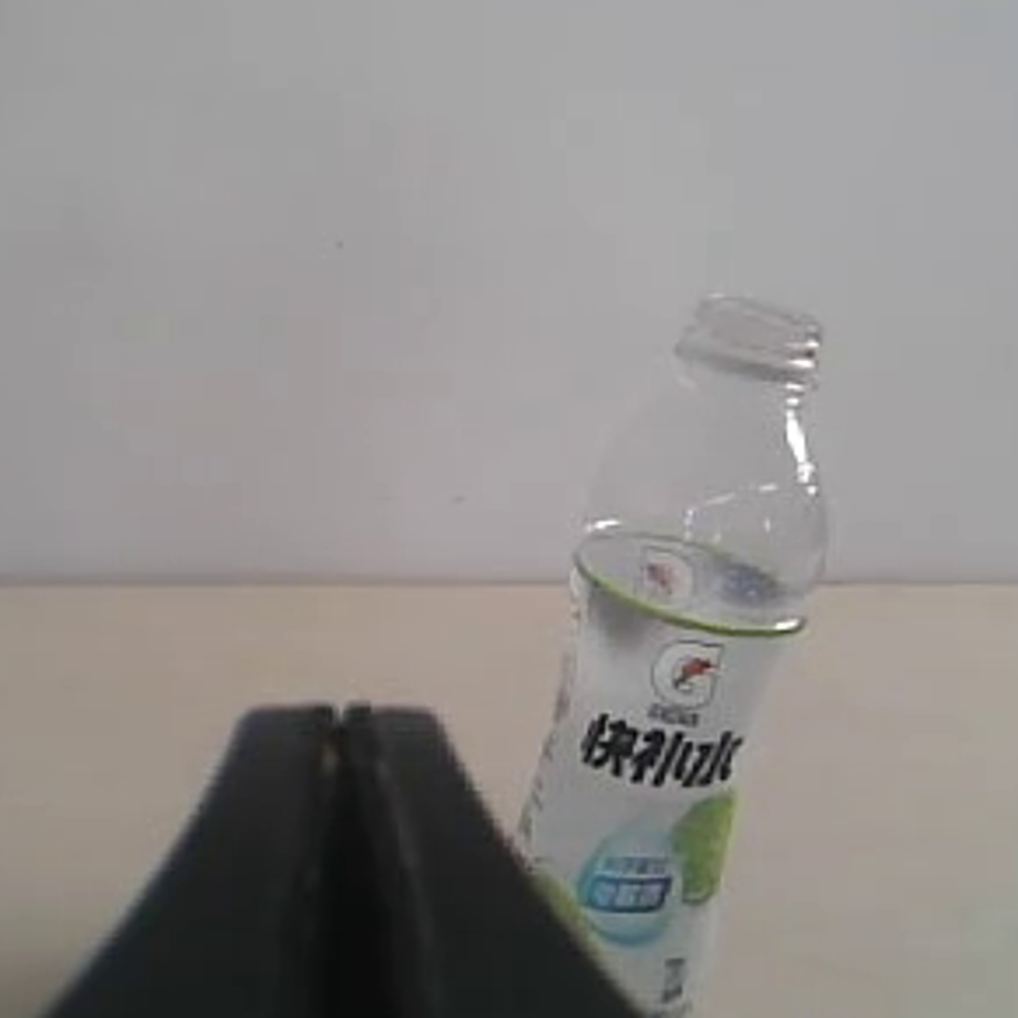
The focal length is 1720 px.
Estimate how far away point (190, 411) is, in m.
0.74
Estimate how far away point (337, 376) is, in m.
0.77
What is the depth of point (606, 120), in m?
0.77
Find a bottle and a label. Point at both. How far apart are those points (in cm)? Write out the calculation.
Bottle: pixel (697, 568), depth ≈ 47.5 cm
Label: pixel (634, 795), depth ≈ 49.4 cm
Offset across the image ≈ 6.8 cm
Depth offset = 49.4 - 47.5 = 1.9 cm
Distance = √(offset across the image² + depth offset²) = √(6.8² + 1.9²) = 7.1 cm
